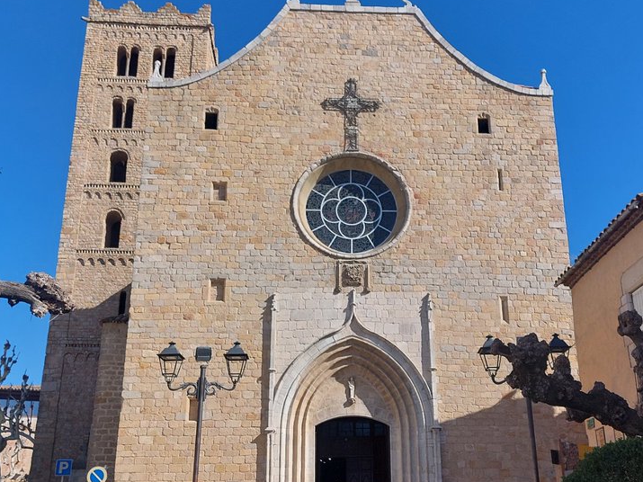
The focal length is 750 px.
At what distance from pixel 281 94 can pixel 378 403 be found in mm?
7981

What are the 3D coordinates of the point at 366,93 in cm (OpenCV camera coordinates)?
(115, -372, 1898)

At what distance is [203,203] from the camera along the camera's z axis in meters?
17.9

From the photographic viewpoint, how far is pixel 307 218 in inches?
713

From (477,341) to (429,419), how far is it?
6.92 feet

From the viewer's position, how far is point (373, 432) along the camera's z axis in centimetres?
1719

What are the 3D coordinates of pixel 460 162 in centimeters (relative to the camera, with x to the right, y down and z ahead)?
(345, -195, 1838)

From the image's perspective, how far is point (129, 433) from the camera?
51.8ft

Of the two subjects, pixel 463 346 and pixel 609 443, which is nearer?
pixel 609 443

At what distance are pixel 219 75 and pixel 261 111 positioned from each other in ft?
4.90

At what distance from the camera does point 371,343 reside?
16392mm

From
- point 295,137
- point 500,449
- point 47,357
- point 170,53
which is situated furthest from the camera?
point 170,53

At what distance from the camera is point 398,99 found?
747 inches

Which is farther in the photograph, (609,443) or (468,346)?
(468,346)

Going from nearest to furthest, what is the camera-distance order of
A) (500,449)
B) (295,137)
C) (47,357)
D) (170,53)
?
(500,449) → (295,137) → (47,357) → (170,53)

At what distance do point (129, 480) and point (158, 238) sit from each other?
5388 mm

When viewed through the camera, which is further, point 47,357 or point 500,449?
point 47,357

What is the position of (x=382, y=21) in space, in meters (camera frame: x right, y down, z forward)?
(1.63, -5.83, 19.90)

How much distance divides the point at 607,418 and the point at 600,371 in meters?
9.63

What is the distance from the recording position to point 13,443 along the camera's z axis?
53491 millimetres

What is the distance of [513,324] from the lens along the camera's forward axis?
1683 centimetres

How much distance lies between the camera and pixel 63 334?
25625 millimetres

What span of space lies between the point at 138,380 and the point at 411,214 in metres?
7.23
